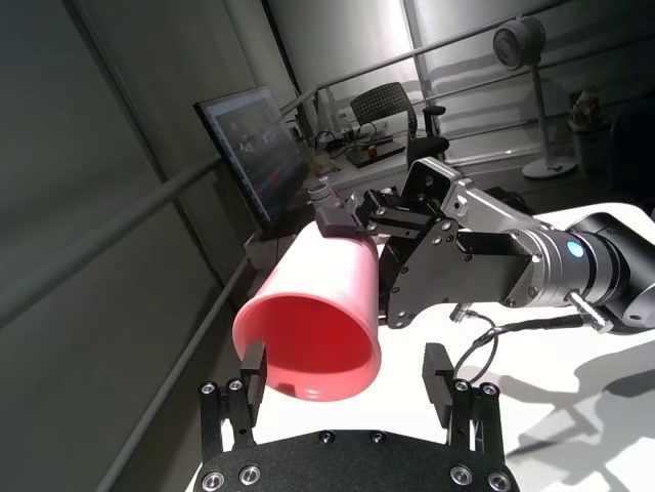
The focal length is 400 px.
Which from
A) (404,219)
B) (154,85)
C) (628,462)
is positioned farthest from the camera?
(154,85)

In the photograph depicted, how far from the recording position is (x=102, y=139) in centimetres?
115.2

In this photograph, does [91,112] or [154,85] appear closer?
[91,112]

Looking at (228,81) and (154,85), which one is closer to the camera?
(154,85)

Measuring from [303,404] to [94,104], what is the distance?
42.75 inches

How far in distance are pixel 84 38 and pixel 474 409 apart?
4.734 feet

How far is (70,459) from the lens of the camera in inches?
32.89

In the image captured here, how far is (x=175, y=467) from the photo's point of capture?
1.121m

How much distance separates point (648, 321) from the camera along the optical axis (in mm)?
299

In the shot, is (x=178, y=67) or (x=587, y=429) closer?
(x=587, y=429)

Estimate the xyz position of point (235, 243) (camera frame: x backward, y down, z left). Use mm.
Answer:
(-1755, -8, 385)

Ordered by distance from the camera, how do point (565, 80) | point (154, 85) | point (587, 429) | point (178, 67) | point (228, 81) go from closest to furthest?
1. point (587, 429)
2. point (154, 85)
3. point (178, 67)
4. point (228, 81)
5. point (565, 80)

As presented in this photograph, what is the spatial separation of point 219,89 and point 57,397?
1598 millimetres

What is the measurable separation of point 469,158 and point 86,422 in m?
3.422

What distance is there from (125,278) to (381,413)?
0.893 m

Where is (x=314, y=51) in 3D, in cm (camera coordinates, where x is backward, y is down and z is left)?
(-339.2, -164.3, 7.9)

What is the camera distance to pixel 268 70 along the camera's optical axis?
2.906 metres

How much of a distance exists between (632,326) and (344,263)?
0.883ft

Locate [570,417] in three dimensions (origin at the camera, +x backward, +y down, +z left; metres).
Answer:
(-0.383, 0.166, -0.238)

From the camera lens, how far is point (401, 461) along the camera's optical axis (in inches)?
4.01

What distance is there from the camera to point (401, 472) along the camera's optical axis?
10.0cm

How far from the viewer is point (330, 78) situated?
3.476m

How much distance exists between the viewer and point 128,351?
1.054 meters
